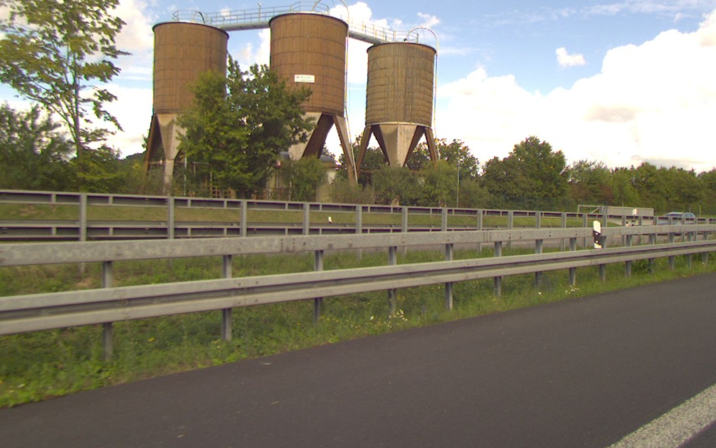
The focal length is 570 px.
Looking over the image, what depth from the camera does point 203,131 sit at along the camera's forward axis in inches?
1068

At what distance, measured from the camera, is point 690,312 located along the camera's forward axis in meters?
8.63

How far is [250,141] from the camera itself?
1157 inches

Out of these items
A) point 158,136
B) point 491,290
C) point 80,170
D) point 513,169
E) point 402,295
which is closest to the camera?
point 402,295

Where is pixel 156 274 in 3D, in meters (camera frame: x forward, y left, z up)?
(8.72, 3.10, -0.74)

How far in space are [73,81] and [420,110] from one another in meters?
32.2

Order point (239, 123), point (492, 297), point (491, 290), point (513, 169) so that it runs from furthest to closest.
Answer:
point (513, 169), point (239, 123), point (491, 290), point (492, 297)

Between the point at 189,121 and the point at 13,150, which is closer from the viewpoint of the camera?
the point at 13,150

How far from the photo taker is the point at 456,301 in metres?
9.26

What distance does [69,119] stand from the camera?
935 inches

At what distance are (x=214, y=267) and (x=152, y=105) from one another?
4218 cm

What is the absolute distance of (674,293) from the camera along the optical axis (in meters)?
10.5

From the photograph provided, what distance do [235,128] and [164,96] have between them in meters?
22.2

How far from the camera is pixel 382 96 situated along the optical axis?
50.3m

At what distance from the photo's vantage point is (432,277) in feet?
27.2

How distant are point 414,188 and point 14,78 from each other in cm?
2249

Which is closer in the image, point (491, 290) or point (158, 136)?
point (491, 290)

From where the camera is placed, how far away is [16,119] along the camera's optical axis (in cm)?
2232

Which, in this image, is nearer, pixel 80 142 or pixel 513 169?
pixel 80 142

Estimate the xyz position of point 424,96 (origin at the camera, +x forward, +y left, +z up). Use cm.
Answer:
(5050, -588, 1089)

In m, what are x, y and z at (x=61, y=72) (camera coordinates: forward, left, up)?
(21.14, 11.17, 5.49)

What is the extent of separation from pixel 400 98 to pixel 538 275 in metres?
40.3

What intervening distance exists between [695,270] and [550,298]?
742 cm
